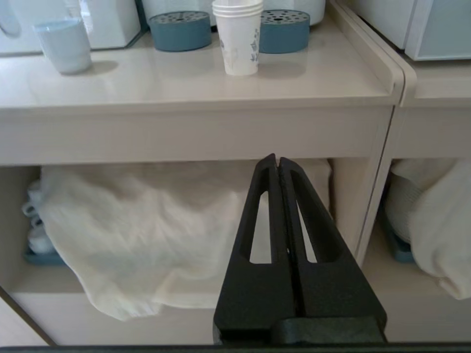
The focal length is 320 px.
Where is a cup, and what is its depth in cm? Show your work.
Location: (63, 37)
Endpoints: (43, 52), (88, 39)
Size in pixels = sqrt((88 - 43)^2 + (52 - 39)^2) = 47 px
Actual size: about 7.3 cm
Distance from the camera = focal length * actual size / size in pixels = 320 * 7.3 / 47 = 49.7 cm
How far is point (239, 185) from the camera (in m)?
0.71
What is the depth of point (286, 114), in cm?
44.6
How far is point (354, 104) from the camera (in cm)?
43.2
